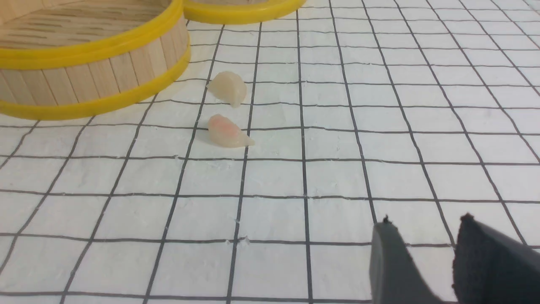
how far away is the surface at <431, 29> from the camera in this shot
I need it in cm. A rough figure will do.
48 centimeters
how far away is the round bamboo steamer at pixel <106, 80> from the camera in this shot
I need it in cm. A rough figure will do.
34 centimeters
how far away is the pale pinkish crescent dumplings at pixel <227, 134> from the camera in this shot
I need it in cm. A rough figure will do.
31 centimeters
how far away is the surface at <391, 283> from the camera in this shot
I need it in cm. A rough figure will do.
8 centimeters
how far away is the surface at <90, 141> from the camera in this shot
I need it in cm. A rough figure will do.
32 centimeters
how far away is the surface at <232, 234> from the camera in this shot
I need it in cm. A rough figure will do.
26 centimeters
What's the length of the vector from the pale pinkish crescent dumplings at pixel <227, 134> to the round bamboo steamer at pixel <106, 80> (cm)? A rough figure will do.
12 centimeters
